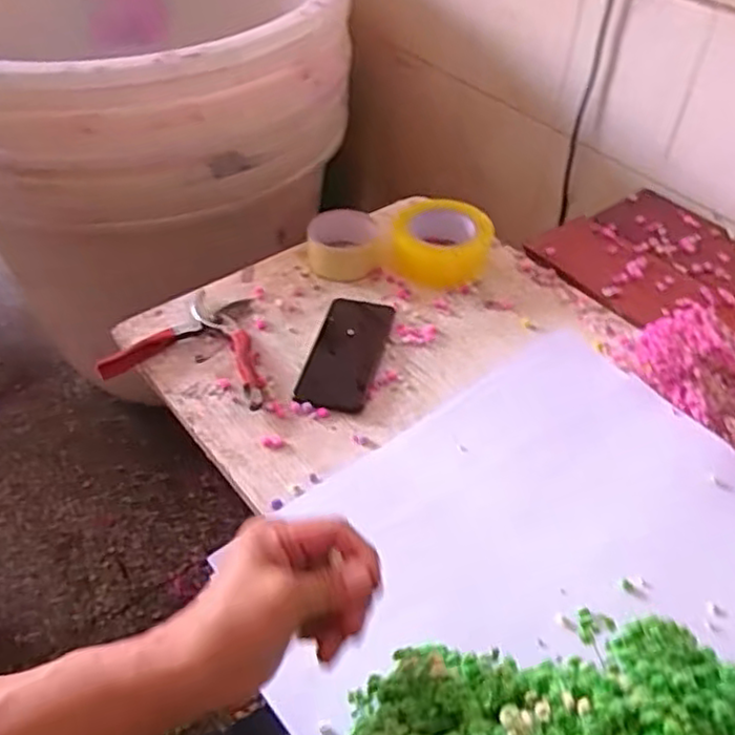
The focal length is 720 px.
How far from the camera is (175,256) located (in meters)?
1.145

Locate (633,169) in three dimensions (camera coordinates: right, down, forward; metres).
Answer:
(0.407, -0.303, 1.106)

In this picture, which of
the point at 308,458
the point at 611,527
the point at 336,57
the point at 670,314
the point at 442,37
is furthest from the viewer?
the point at 442,37

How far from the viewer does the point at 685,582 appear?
588 mm

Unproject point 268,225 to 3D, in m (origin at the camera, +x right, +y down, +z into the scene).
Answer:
(-0.165, -0.237, 1.203)

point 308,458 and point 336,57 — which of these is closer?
point 308,458

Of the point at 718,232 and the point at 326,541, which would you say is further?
the point at 718,232

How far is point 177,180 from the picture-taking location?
102.2cm

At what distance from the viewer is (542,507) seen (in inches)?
25.44

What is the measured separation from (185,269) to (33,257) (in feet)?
0.757

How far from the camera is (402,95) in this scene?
142.2 centimetres

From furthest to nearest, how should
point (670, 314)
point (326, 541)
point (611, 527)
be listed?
1. point (670, 314)
2. point (611, 527)
3. point (326, 541)

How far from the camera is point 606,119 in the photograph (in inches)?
43.57

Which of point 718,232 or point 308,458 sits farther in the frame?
point 718,232

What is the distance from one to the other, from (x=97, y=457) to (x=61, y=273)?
481 millimetres

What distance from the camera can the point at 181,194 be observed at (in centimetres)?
103.9

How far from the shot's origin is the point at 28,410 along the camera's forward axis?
1563 mm

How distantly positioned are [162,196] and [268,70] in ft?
0.753

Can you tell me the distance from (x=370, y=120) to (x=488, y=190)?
315mm

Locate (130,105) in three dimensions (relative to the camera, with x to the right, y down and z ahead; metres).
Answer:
(-0.302, -0.335, 0.923)

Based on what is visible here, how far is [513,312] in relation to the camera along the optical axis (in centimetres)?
85.1

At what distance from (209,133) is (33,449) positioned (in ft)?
2.750

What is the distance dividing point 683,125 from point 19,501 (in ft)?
4.370
